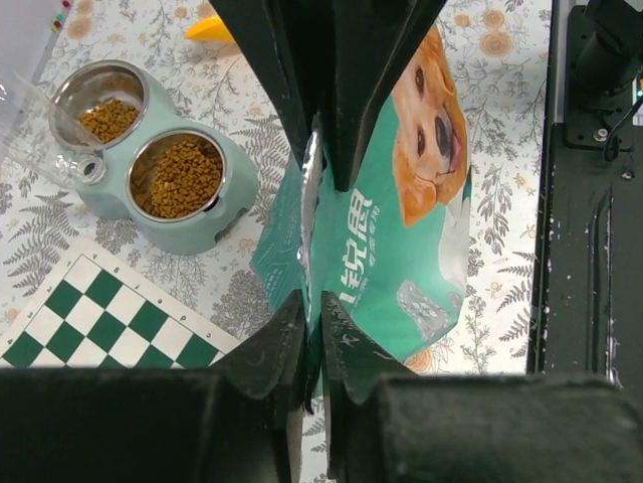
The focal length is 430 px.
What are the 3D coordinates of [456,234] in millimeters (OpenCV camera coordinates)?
(93, -4, 297)

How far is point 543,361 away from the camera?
0.432 m

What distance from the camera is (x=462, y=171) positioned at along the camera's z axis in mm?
281

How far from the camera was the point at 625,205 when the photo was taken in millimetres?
467

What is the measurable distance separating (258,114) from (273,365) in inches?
20.71

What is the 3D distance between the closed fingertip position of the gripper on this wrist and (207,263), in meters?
0.386

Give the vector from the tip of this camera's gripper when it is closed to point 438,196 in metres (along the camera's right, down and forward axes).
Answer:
(0.073, -0.047, 0.110)

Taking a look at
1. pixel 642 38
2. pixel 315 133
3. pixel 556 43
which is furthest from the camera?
pixel 556 43

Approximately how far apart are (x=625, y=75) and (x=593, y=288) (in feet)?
0.777

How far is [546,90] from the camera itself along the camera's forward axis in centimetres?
53.1

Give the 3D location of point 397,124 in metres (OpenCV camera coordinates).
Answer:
(0.037, -0.057, 0.213)

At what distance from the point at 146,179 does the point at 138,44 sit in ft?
0.817

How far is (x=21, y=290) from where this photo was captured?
53.3cm

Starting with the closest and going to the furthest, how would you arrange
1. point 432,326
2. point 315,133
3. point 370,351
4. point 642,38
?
point 370,351
point 315,133
point 432,326
point 642,38

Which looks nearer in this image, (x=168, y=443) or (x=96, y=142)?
(x=168, y=443)

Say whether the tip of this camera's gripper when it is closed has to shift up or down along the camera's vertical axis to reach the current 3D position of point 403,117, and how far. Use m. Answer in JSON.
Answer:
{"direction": "up", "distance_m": 0.082}

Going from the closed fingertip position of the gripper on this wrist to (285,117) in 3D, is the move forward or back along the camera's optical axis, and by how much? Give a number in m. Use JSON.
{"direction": "back", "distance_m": 0.023}

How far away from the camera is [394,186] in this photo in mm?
213

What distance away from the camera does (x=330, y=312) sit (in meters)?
0.121

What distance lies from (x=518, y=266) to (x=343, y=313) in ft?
1.319

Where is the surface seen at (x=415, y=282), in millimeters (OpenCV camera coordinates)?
(54, 24, 250)

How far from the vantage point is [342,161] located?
0.449 feet

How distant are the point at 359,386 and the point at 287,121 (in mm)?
83

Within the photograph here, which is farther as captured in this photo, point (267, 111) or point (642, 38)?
point (267, 111)

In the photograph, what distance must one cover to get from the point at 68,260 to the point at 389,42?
0.555 m

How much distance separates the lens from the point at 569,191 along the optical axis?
48.0 centimetres

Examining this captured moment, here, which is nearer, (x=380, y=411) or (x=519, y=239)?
(x=380, y=411)
